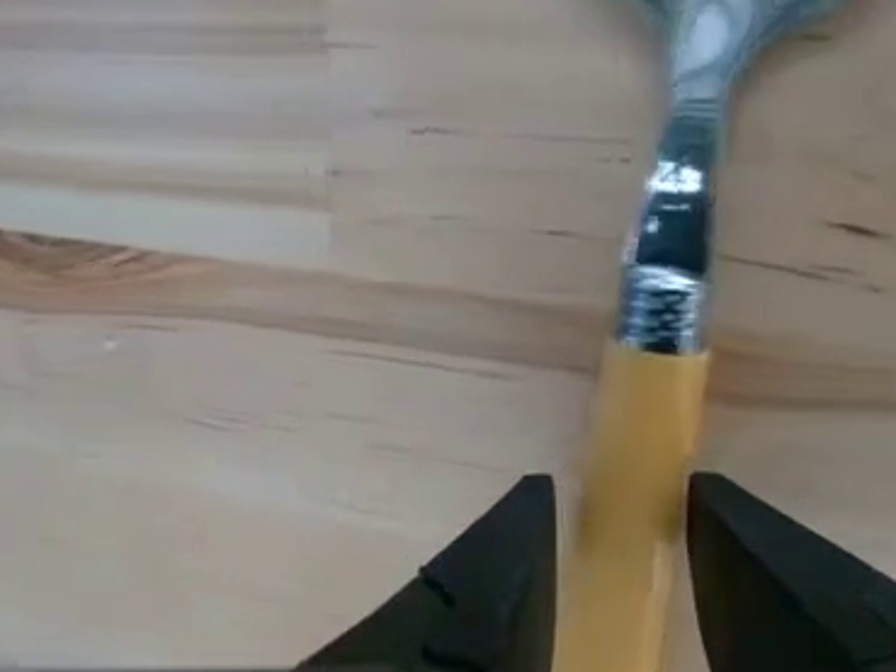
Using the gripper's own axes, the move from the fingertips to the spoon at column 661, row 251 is 0.002 meters to the right, 0.036 meters up and 0.001 meters back.
